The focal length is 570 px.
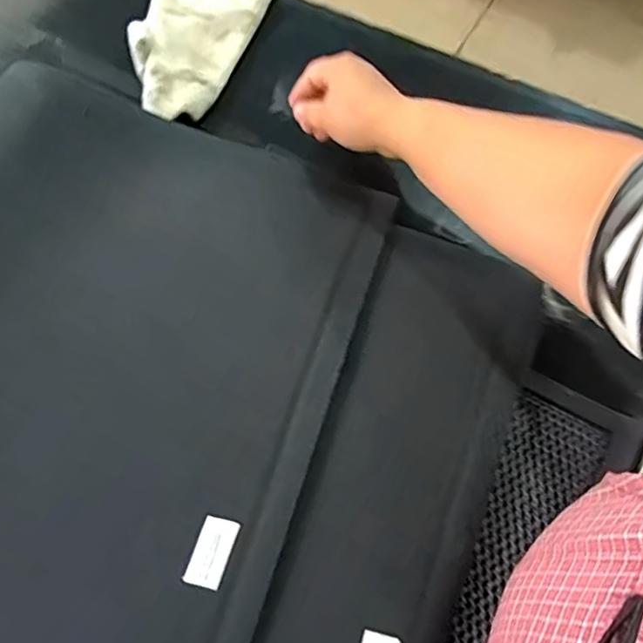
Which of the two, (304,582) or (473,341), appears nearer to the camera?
(304,582)

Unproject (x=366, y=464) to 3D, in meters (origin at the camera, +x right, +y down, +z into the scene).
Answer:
(0.037, 0.117, 0.457)

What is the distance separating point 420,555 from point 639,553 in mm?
219

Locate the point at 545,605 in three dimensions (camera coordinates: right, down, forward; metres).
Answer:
(0.110, 0.139, 0.263)

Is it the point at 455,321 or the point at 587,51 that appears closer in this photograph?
the point at 455,321

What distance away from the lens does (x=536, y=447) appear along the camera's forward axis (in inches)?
18.64

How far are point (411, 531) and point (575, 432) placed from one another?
0.169 meters

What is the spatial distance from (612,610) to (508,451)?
9.90 inches

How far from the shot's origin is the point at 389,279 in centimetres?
53.1

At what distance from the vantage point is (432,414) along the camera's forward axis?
0.482m

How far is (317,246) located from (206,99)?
0.227 metres

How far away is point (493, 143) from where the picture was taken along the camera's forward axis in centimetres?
43.6

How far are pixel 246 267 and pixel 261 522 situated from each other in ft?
0.860

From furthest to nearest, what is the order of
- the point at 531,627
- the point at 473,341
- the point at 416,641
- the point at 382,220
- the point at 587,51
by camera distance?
the point at 587,51, the point at 382,220, the point at 473,341, the point at 416,641, the point at 531,627

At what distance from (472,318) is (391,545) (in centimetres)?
21.7

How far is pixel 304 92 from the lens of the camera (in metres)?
0.580

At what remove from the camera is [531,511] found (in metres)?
0.450

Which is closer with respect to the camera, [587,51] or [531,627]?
[531,627]

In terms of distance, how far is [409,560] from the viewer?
0.427m

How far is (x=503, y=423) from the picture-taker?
1.585ft

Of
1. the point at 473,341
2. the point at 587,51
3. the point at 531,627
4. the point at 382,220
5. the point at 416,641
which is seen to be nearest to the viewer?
the point at 531,627

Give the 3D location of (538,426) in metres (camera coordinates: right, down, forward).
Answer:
(0.190, 0.092, 0.481)

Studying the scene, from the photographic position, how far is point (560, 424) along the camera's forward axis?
1.578 ft
